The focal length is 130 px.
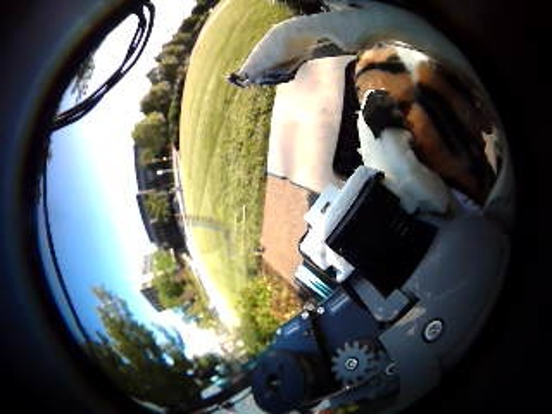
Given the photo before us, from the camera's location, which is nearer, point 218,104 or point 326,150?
point 326,150

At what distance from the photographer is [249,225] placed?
84.84 inches

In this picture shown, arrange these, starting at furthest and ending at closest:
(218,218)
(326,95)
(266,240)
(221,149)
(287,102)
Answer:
(218,218)
(221,149)
(266,240)
(287,102)
(326,95)

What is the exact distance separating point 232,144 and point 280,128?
5.694 feet

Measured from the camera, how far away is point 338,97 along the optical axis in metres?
0.36

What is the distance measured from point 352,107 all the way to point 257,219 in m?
1.78

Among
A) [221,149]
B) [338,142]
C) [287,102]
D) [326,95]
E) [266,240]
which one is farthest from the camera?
[221,149]

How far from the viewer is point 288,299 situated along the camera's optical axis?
65.34 inches

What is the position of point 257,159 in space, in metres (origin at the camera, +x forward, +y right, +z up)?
(1.605, -0.213, 0.555)

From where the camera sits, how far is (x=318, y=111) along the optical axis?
43.2 cm

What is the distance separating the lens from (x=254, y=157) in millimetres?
1647

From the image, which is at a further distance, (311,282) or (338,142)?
(311,282)

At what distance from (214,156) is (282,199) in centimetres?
216.9

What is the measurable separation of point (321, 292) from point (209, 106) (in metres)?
3.91

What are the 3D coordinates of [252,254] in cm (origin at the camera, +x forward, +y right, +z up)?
(232.3, -40.9, -95.1)

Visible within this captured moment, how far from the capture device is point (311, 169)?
0.54 m

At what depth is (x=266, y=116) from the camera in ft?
4.32

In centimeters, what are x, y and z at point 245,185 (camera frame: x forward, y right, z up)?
(195.5, -43.9, 27.2)

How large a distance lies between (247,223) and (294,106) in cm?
193.5

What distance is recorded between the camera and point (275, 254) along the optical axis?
1809mm

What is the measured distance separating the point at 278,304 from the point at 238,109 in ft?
9.64

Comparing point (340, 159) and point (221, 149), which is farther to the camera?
point (221, 149)

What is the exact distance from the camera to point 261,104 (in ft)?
4.35
